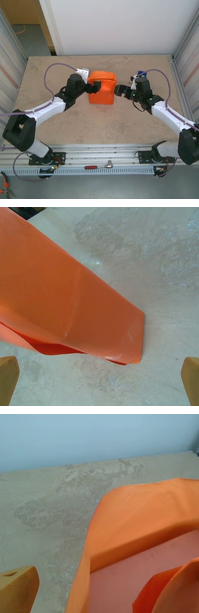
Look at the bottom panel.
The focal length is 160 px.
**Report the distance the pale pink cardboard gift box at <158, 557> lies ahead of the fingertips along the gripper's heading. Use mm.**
53 millimeters

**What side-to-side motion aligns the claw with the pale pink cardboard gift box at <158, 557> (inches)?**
Right by 1.6 inches

